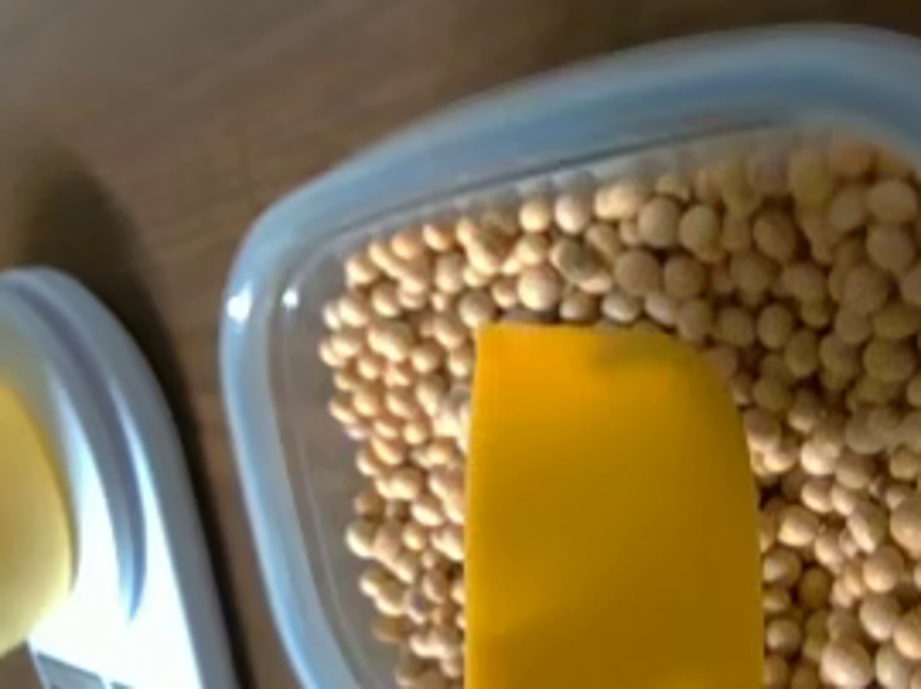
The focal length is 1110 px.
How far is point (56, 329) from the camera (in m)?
0.377
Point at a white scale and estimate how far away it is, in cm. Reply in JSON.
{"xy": [127, 646], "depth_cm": 41.2}
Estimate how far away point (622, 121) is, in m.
0.147
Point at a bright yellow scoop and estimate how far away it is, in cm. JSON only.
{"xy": [612, 526], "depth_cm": 11.9}
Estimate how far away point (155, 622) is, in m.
0.390
